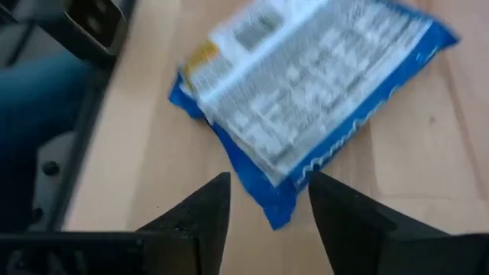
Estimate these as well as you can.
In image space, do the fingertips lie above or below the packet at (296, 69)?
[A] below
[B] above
[A]
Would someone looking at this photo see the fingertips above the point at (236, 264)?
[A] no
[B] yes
[B]
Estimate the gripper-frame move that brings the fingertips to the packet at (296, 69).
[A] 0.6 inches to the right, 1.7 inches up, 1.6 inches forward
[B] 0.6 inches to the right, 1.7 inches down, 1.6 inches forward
[A]
